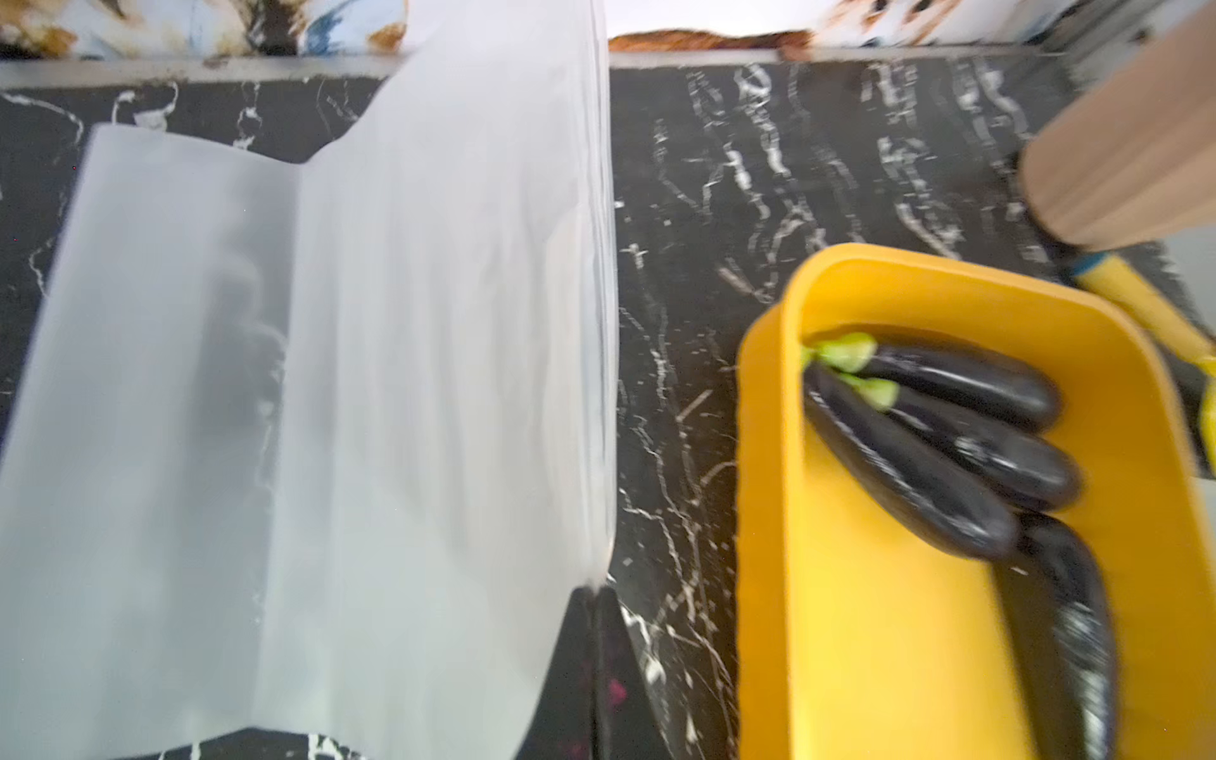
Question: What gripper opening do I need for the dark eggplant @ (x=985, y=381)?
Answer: 29 millimeters

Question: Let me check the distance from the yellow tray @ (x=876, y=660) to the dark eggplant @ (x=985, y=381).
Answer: 164 millimeters

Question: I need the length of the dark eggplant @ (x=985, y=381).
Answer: 140 millimeters

